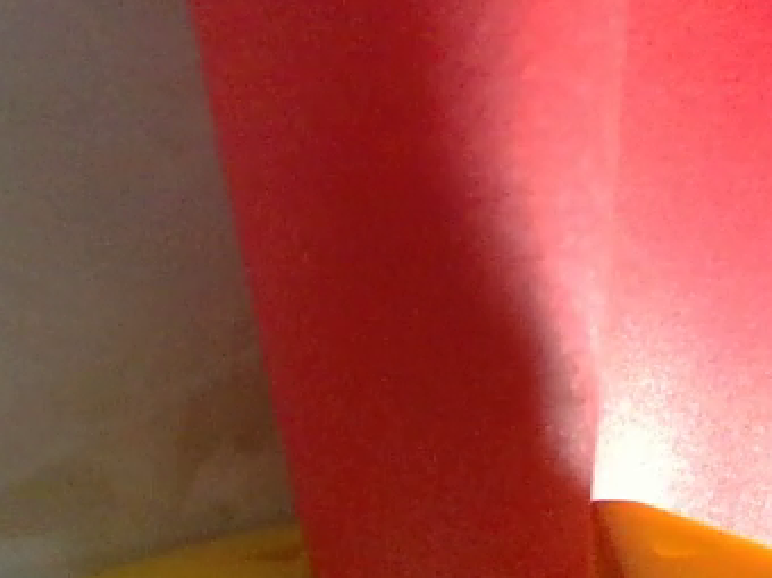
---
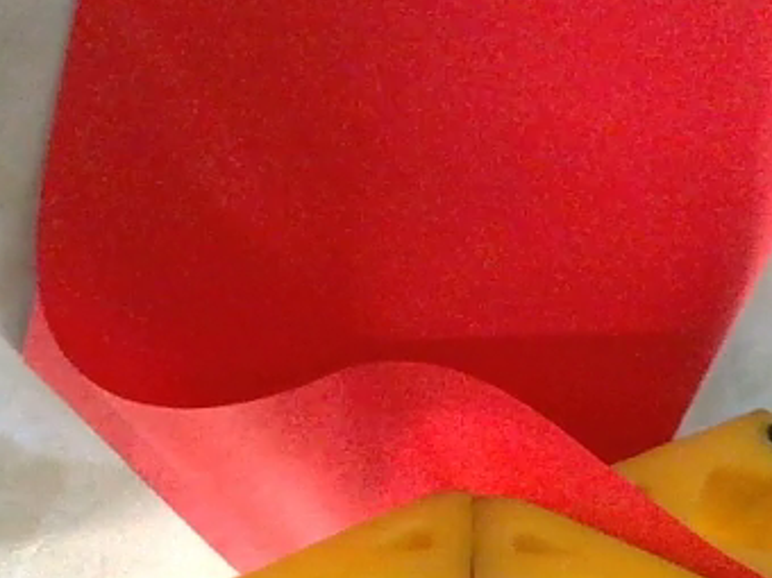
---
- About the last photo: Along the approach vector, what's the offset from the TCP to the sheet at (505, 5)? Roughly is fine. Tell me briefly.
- 1 in forward.
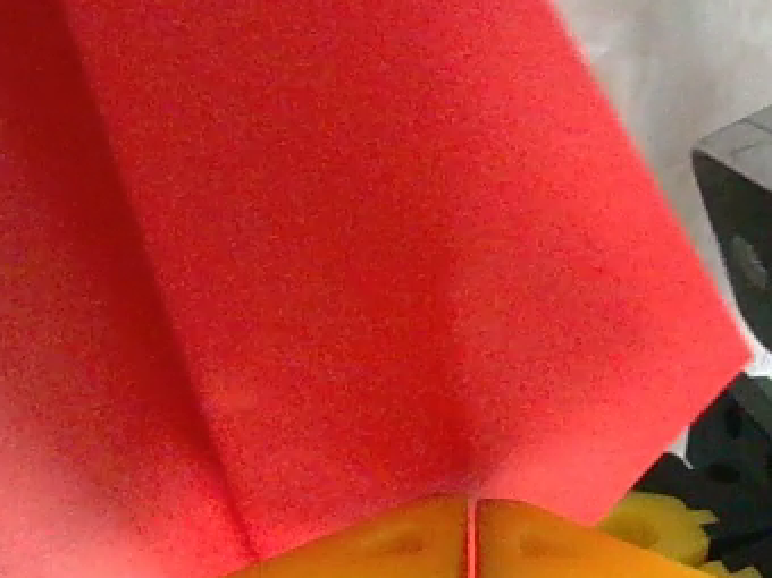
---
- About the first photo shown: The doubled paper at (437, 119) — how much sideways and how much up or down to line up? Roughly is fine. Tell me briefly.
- Roughly 0 in to the left and 2 in up.
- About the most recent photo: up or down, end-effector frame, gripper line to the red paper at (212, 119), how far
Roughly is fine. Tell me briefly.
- Around 2 in up, I think.
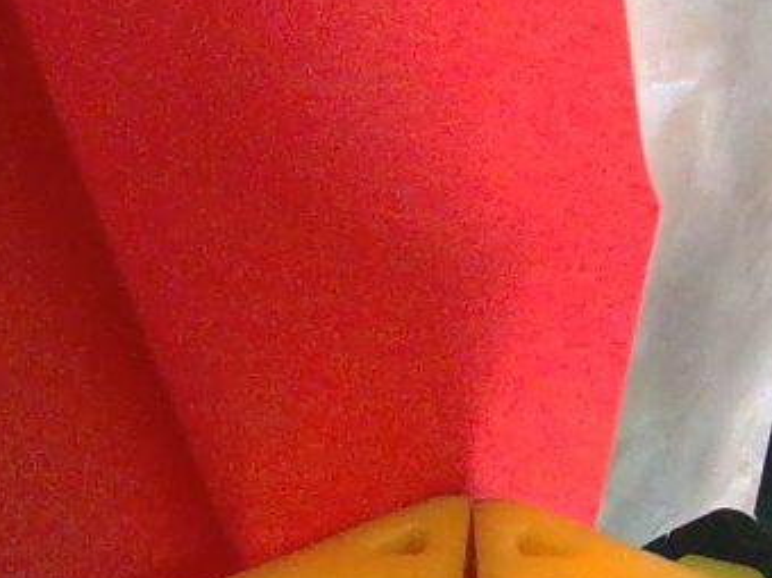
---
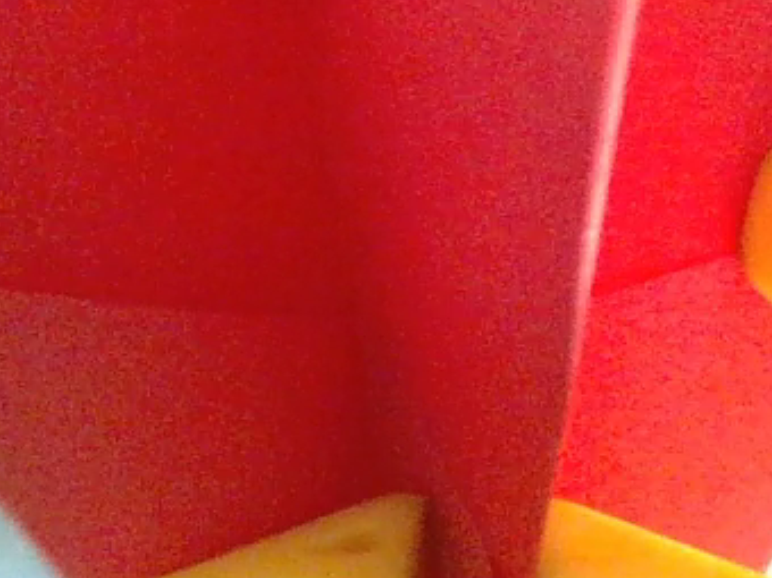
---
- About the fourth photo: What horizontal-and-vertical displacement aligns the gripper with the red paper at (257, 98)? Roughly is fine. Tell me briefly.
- I'd say 1 in to the left and 2 in up.
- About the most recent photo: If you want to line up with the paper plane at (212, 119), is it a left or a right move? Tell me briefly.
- Easy: left.
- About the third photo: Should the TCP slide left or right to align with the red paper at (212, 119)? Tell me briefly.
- Should be left.
